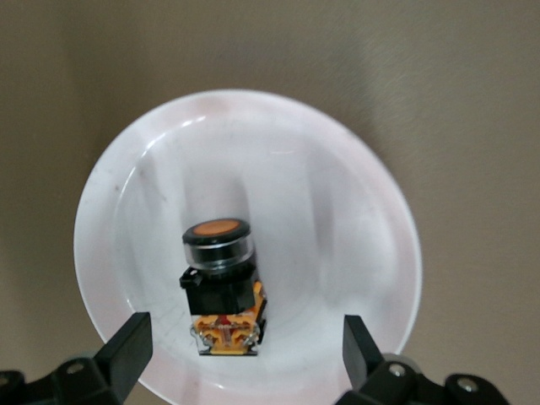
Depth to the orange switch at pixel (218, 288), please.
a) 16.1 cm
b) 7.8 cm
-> a
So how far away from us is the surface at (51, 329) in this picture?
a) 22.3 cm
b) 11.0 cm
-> a
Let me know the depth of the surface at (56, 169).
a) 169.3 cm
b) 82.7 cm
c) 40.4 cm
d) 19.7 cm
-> d
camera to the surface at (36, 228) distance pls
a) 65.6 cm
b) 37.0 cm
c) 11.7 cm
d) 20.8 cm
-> d
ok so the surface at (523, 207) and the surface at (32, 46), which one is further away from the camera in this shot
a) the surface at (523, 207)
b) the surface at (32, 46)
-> b
